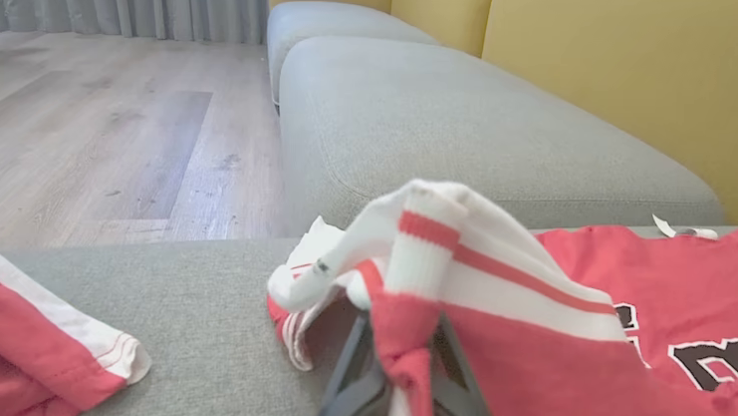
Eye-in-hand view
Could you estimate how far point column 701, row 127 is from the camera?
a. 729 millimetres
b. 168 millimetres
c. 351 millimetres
a.
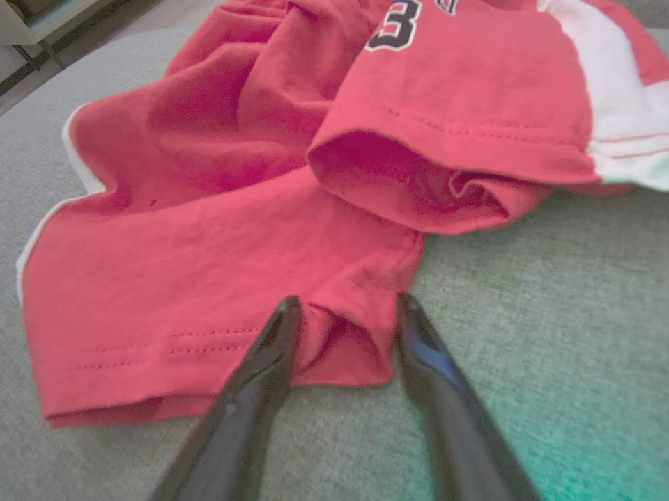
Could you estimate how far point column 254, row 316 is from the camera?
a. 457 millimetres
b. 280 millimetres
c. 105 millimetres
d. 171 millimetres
c.
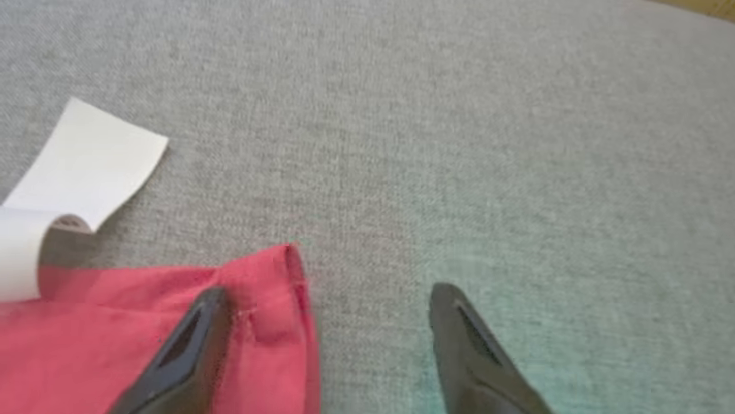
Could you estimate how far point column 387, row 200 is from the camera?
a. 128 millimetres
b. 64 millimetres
a.
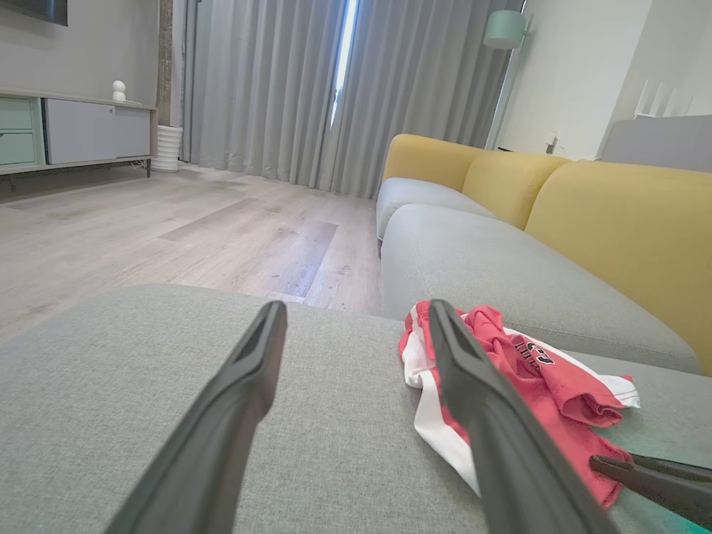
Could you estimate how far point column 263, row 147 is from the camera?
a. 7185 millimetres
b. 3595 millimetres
b.
